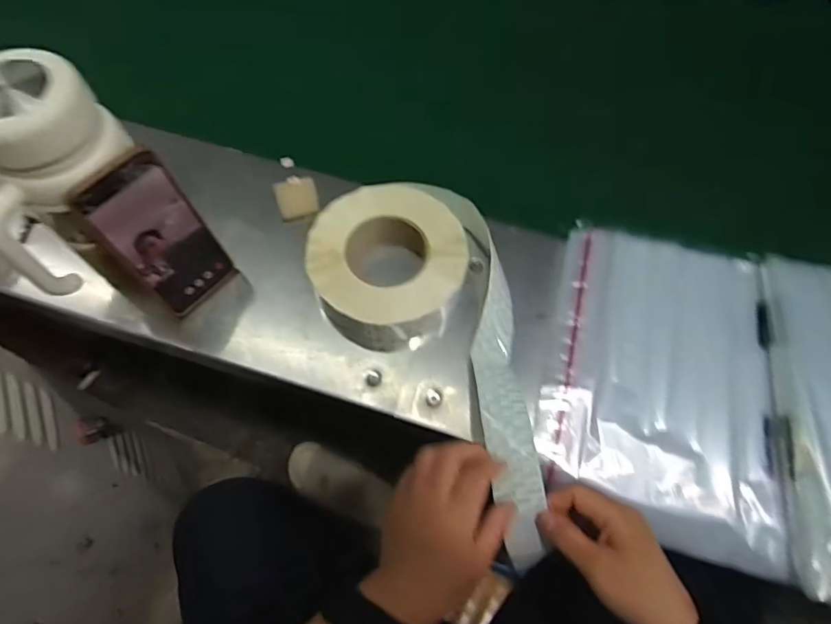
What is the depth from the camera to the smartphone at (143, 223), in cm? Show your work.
Opposite edges: (107, 172), (202, 301)
Real size across the view ≈ 14.2 cm
Size in pixels = sqrt((202 - 107)^2 + (301 - 172)^2) = 160 px
Focal length ≈ 530 px
Distance from the camera = focal length * real size / size in pixels = 530 * 14.2 / 160 = 47.0 cm
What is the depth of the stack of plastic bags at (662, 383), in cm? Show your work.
Opposite edges: (666, 242), (669, 548)
Real size across the view ≈ 29.3 cm
Size in pixels = sqrt((669 - 666)^2 + (548 - 242)^2) = 306 px
Distance from the camera = focal length * real size / size in pixels = 530 * 29.3 / 306 = 50.7 cm
